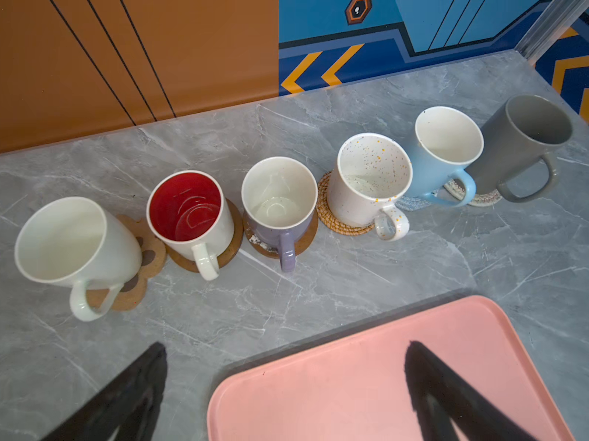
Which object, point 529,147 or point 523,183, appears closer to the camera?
point 529,147

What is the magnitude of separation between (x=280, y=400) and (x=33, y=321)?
0.320 meters

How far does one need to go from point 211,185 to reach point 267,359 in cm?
21.0

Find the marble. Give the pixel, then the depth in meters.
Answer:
(363, 275), 0.349 meters

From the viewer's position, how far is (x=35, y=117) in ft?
1.234

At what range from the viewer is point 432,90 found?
19.45 inches

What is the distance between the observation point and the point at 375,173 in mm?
362

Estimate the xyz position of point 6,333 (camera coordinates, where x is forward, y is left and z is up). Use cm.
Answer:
(29.4, 35.4, -13.0)

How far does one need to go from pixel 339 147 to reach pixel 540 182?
1.110 ft

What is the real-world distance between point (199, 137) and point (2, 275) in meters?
0.319

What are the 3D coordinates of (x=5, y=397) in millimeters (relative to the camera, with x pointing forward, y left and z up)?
(272, 326, -187)

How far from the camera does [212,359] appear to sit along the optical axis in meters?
0.299

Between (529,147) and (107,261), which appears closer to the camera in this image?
(107,261)

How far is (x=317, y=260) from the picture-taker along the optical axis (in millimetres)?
353

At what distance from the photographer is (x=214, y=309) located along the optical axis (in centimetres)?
32.0

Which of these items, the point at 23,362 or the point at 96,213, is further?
the point at 23,362

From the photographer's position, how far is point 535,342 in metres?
0.331

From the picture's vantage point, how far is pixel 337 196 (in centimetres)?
31.7
